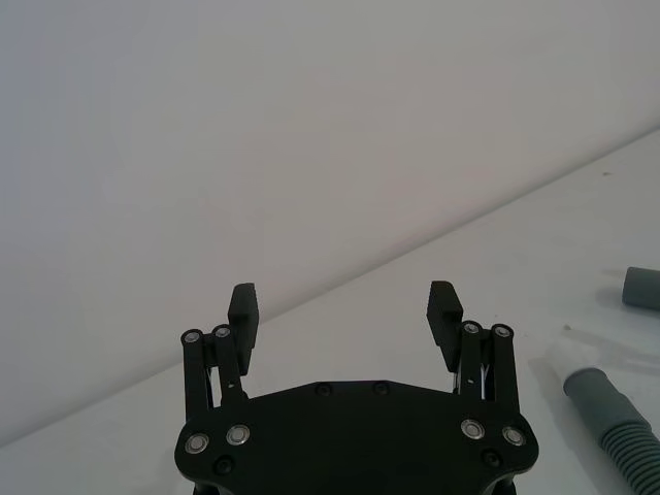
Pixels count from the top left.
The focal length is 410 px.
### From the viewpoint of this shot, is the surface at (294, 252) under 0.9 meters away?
yes

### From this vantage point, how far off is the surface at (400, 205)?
0.432 meters

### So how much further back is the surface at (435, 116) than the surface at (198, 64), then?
0.126 meters

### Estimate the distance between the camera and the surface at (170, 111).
0.291 meters

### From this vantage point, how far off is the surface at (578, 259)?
0.368 meters

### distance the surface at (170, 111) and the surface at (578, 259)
0.367 meters

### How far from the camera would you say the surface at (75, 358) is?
0.339 meters

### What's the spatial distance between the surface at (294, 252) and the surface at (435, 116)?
0.199 meters

